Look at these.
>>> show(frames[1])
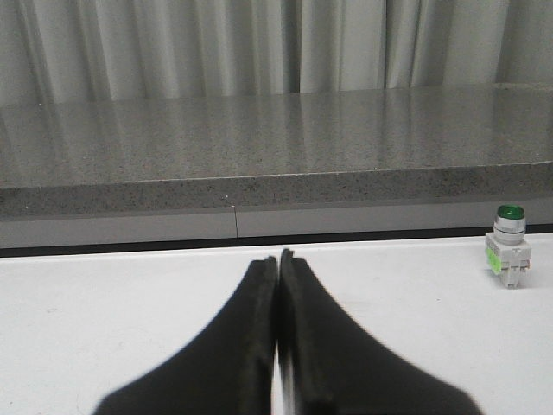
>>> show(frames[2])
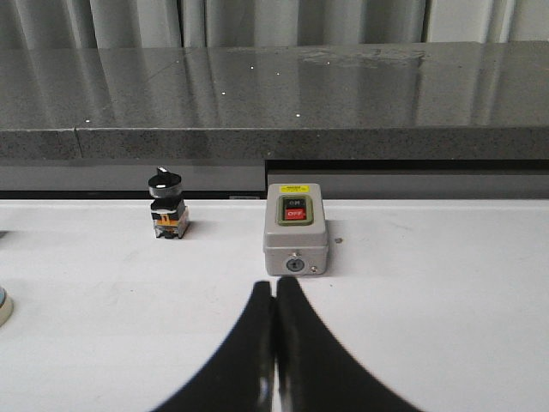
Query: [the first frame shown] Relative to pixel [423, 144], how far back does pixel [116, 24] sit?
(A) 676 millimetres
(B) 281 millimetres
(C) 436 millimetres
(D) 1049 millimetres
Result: C
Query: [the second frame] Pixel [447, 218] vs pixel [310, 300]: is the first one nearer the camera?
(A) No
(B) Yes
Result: A
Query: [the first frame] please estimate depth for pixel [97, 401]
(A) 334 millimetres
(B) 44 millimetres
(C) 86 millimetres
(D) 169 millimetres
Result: A
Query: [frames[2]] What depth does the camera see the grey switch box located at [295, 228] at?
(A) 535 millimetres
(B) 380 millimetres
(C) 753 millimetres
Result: B
